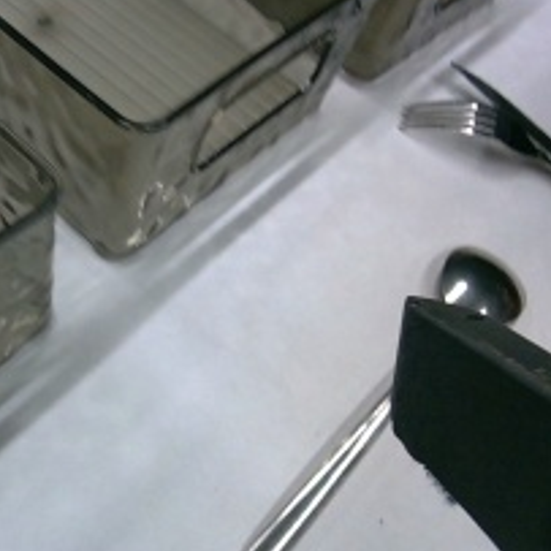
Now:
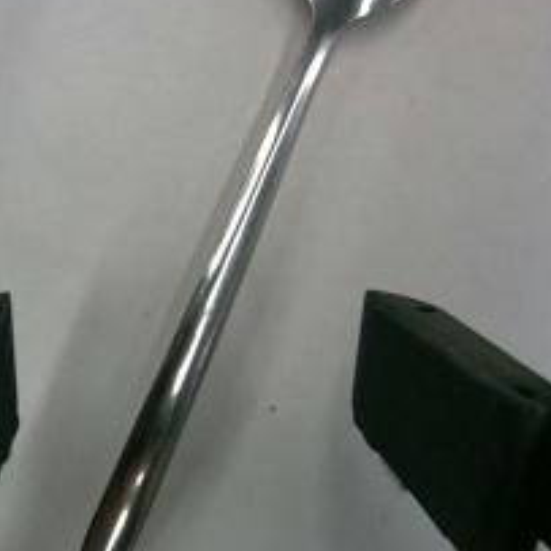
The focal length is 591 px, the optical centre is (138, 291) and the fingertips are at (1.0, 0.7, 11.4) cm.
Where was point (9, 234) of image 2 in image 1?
[250, 356]
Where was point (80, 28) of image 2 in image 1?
[319, 273]
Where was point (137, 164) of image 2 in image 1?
[332, 351]
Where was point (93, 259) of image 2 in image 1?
[294, 390]
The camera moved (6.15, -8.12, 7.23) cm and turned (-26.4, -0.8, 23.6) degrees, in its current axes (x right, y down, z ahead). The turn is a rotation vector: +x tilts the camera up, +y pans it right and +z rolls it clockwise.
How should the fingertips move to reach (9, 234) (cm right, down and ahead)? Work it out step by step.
In image 1: (250, 356)
Lens distortion: small
With the camera's turn undone = (250, 356) rotated by (26.4, 0.8, -23.6) degrees = (226, 24)
Disparity in x = 226 − 9 = 217 px
Pixels from centre = 226 − 138 = 88 px
Depth = (focal length × move right − pixels from centre × move ahead) / disparity = (591 × 6.15 − 88 × 7.23) / 217 = (3634.65 − 636.24) / 217 = 2998.41 / 217 = 13.8 cm
Right of the camera = (x − centre x) × depth / focal length = (9 − 138) × 13.8 / 591 = -3.0 cm
Down from the camera = (y − centre y) × depth / focal length = (234 − 291) × 13.8 / 591 = -1.3 cm
Offset = (right, down, depth) − fingertips = (-3.0, -1.3, 13.8) − (1.0, 0.7, 11.4) = (-4.0, -2.0, 2.4) cm
If I closed now, would that point be between the fingertips? no
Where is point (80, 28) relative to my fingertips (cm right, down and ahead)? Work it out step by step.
In image 1: (319, 273)
Lens distortion: small
With the camera's turn undone = (319, 273) rotated by (26.4, 0.8, -23.6) degrees = (270, -109)
Disparity in x = 270 − 80 = 190 px
Pixels from centre = 270 − 138 = 132 px
Depth = (focal length × move right − pixels from centre × move ahead) / disparity = (591 × 6.15 − 132 × 7.23) / 190 = (3634.65 − 954.36) / 190 = 2680.29 / 190 = 14.1 cm
Right of the camera = (x − centre x) × depth / focal length = (80 − 138) × 14.1 / 591 = -1.4 cm
Down from the camera = (y − centre y) × depth / focal length = (28 − 291) × 14.1 / 591 = -6.3 cm
Offset = (right, down, depth) − fingertips = (-1.4, -6.3, 14.1) − (1.0, 0.7, 11.4) = (-2.4, -7.0, 2.7) cm
If I closed now, would that point be between the fingertips? no
